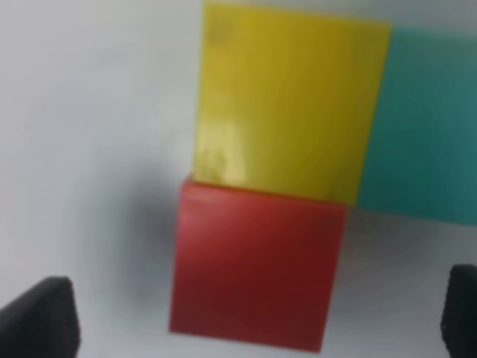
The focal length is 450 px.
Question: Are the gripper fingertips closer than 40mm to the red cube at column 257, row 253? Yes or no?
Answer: yes

